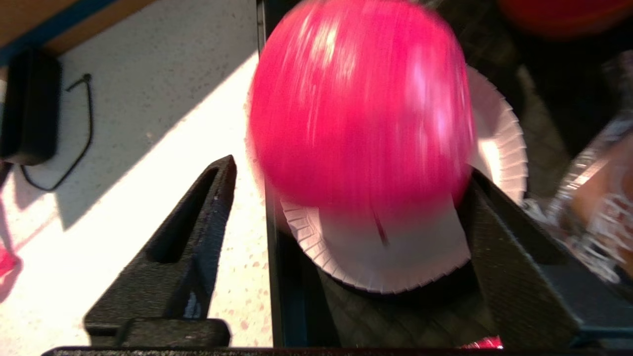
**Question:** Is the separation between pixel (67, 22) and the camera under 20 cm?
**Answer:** Nope.

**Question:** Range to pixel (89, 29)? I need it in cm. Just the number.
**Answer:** 27.5

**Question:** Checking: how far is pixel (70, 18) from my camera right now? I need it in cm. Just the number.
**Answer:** 26.2

